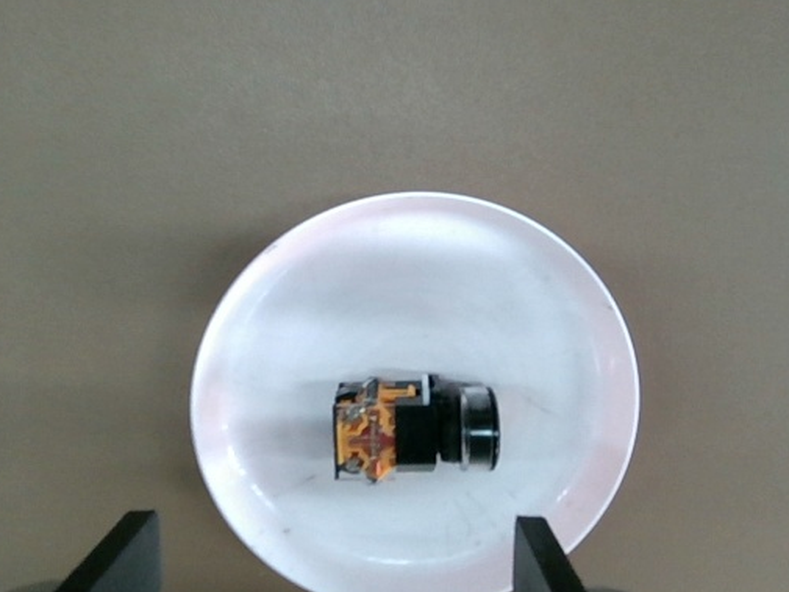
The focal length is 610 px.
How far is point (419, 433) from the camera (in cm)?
24.0
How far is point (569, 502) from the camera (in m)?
0.27
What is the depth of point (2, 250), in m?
0.25
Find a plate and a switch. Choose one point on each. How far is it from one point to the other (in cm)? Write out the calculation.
Plate: pixel (564, 308), depth ≈ 25.6 cm
Switch: pixel (410, 433), depth ≈ 24.0 cm
Offset across the image ≈ 8.3 cm
Depth offset = 25.6 - 24.0 = 1.6 cm
Distance = √(offset across the image² + depth offset²) = √(8.3² + 1.6²) = 8.5 cm
